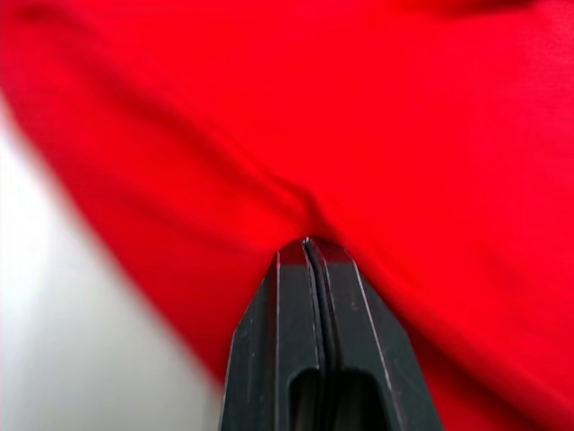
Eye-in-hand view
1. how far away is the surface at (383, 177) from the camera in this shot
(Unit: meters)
The surface at (383, 177) sits about 0.107 meters away.
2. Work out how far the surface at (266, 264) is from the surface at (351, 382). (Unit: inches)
Roughly 1.6 inches.
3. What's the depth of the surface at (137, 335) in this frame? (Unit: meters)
Looks like 0.090 meters.
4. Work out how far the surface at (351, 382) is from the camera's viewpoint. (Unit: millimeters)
58 millimeters, roughly.
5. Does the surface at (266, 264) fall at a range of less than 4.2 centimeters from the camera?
No
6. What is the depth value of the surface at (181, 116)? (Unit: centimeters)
I'd estimate 10.9 centimeters.
